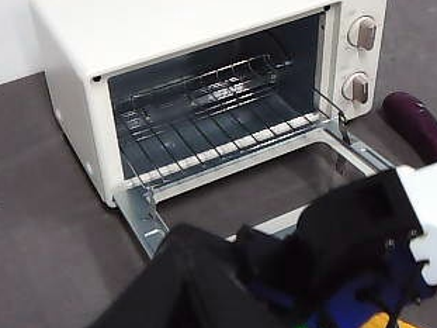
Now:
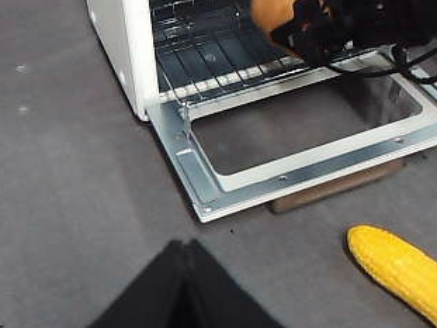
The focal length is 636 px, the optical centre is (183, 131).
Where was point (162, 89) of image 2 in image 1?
[127, 176]
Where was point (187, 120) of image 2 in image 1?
[153, 203]
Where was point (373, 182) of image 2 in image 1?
hidden
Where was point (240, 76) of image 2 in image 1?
[199, 159]
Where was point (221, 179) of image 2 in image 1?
hidden
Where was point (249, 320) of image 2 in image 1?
on the gripper
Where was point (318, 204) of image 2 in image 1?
hidden
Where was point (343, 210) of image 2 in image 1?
hidden
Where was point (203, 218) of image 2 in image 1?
hidden
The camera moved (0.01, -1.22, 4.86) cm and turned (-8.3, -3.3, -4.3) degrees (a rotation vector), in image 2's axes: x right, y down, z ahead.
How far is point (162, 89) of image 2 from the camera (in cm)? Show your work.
Same point in image 1: (127, 176)
Lens distortion: small
Without the rotation = (127, 176) rotated by (8.3, 3.3, 4.3) degrees = (164, 81)
Shift in y = 81 − 89 = -8 px, too small to triangulate
Depth ≈ 67.2 cm
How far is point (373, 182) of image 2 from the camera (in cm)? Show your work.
Same point in image 1: hidden, so can't triangulate
Depth ≈ 62.4 cm
